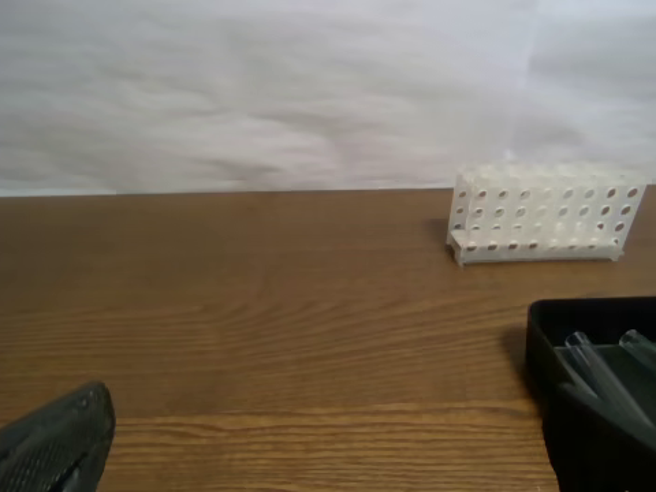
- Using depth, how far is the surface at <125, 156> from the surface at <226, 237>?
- Straight line: 20.5 centimetres.
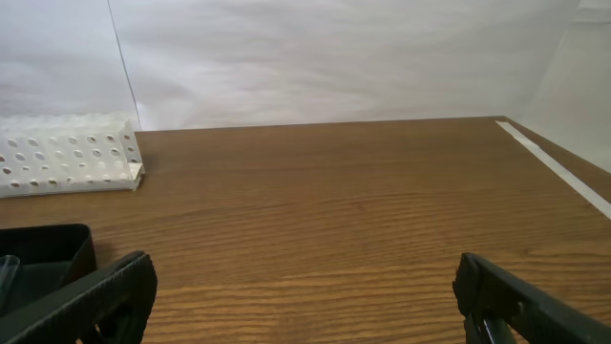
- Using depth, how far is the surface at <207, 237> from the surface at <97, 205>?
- Straight line: 16.7 centimetres.
